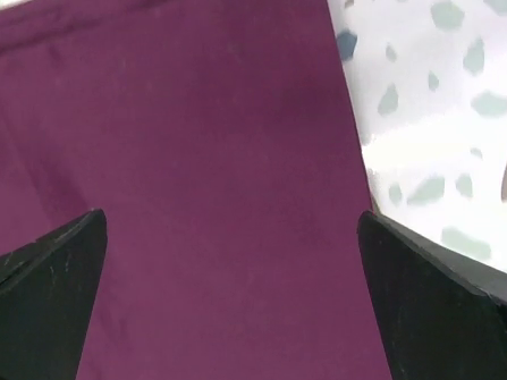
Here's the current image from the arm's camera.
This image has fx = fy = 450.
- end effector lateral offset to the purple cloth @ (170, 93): 1.3 inches left.
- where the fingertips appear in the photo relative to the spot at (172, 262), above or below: Above.
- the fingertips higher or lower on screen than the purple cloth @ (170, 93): Lower.
